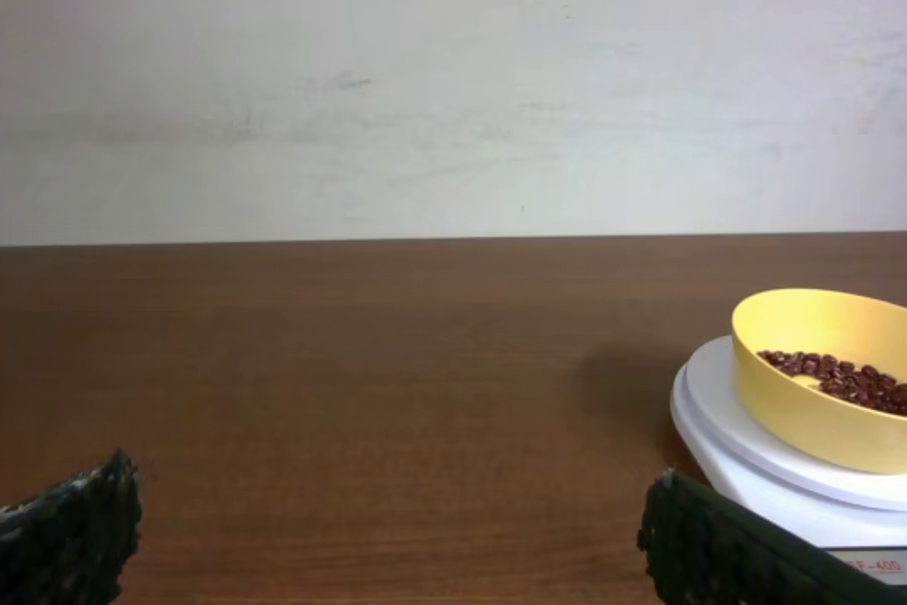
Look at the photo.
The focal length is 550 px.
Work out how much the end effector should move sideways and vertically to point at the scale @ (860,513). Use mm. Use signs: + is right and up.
(+224, -134)
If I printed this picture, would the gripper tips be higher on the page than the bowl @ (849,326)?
No
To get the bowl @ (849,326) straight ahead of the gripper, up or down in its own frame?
down
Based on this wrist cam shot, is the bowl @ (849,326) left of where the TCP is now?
No
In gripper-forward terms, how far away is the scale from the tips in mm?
120
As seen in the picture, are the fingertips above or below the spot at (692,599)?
Above
